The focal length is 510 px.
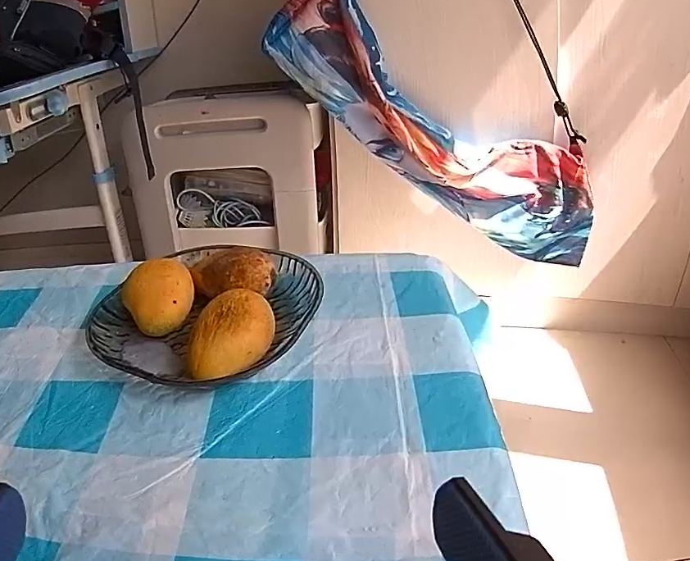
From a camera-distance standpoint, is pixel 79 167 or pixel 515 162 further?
pixel 79 167

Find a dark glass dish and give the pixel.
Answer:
(296, 307)

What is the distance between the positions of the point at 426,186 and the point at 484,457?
646 mm

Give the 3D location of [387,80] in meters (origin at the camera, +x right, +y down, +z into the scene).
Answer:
(0.079, -0.318, 0.764)

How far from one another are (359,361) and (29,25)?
0.68 meters

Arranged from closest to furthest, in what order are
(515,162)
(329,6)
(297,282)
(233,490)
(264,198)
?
(233,490)
(297,282)
(329,6)
(515,162)
(264,198)

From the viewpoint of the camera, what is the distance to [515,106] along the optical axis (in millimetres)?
799

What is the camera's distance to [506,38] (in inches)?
29.32

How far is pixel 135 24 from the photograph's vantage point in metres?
0.87

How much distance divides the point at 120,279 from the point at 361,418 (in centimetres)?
23.6

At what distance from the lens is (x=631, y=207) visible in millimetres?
893

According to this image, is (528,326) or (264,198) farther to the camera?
(528,326)

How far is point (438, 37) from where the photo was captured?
753mm

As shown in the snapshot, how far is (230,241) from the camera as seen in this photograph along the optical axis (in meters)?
0.96

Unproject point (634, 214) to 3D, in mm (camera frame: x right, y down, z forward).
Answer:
(596, -149, 899)

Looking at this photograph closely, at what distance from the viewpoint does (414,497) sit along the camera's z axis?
0.21 meters

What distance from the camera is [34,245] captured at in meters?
1.21

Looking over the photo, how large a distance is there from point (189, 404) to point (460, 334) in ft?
0.56
